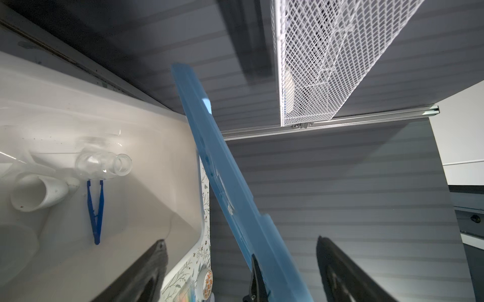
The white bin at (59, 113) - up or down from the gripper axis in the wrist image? Looks like up.
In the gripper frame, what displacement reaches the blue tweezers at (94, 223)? The TCP reaches the blue tweezers at (94, 223) after a tool-frame translation of 26.2 cm to the left, 15.8 cm down and 15.9 cm forward.
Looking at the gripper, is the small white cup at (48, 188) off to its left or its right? For the small white cup at (48, 188), it's left.
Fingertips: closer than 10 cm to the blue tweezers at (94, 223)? No.
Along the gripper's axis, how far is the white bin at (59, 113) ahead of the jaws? About 12.8 cm.
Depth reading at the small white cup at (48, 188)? Depth: 22.1 cm.
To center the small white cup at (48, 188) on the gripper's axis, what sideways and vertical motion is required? Shift 25.1 cm to the left and 5.2 cm down.
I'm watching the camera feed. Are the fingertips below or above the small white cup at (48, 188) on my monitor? The fingertips appear below the small white cup at (48, 188) in the camera image.
